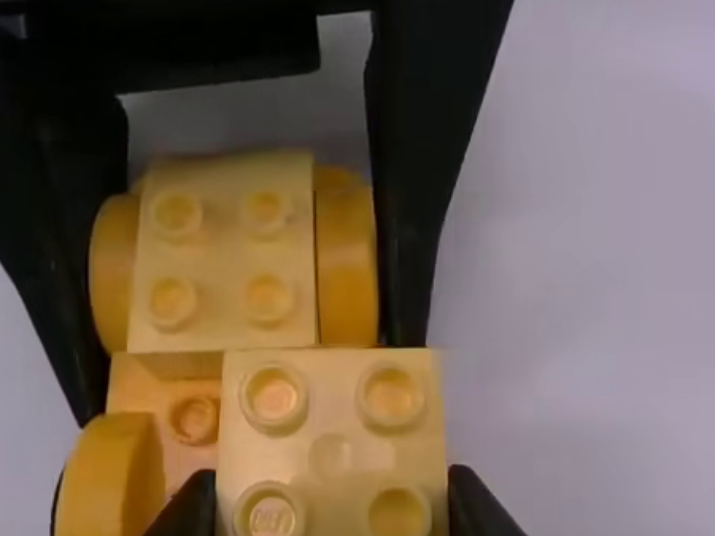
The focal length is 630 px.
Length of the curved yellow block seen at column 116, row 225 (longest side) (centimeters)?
2.8

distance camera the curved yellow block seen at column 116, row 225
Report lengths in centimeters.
11.4

